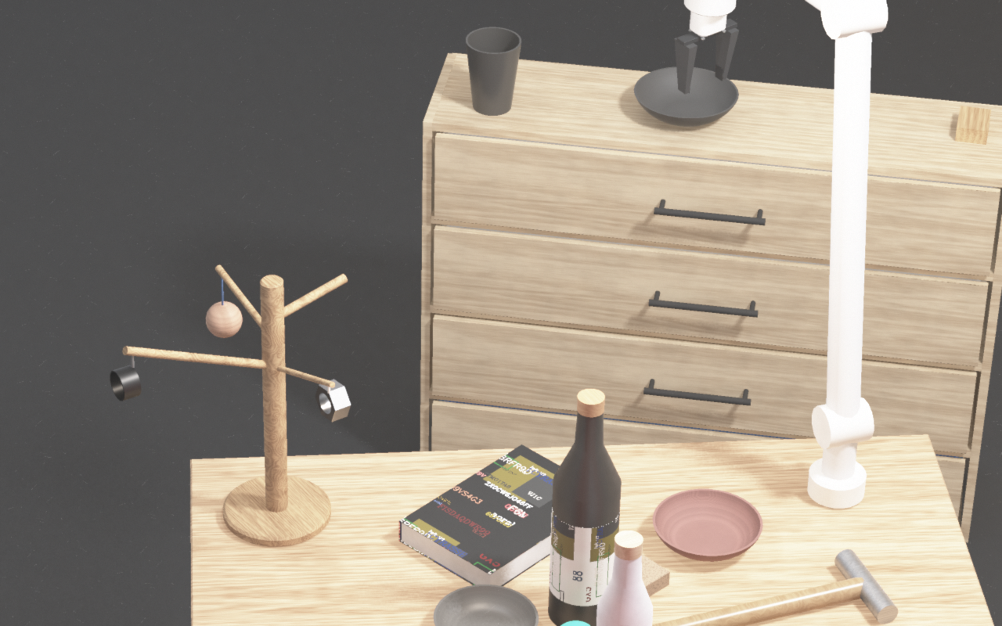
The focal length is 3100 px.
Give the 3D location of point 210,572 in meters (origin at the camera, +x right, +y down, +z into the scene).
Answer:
(-0.335, 0.300, 3.580)

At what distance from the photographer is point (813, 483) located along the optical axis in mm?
3704

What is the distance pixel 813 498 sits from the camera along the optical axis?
12.181 ft

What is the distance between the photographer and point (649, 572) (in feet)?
11.70

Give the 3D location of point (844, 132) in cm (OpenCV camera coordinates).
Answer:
(38.7, -20.3, 348.8)

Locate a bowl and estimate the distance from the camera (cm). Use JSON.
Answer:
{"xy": [707, 524], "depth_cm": 367.0}

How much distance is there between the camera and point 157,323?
17.803ft

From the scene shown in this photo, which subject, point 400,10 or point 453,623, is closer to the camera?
point 453,623

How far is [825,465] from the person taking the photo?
145.52 inches

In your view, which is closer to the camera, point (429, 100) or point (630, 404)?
point (630, 404)

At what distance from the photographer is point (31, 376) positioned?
17.330 feet

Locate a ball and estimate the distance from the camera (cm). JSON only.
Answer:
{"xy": [224, 319], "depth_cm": 361.6}

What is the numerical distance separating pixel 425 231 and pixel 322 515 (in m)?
1.20

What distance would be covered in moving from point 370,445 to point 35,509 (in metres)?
0.56

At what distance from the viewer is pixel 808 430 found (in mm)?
4869

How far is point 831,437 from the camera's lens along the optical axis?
11.959ft

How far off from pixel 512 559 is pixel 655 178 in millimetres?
1221

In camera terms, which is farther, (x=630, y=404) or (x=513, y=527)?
(x=630, y=404)

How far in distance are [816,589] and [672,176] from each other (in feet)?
4.06
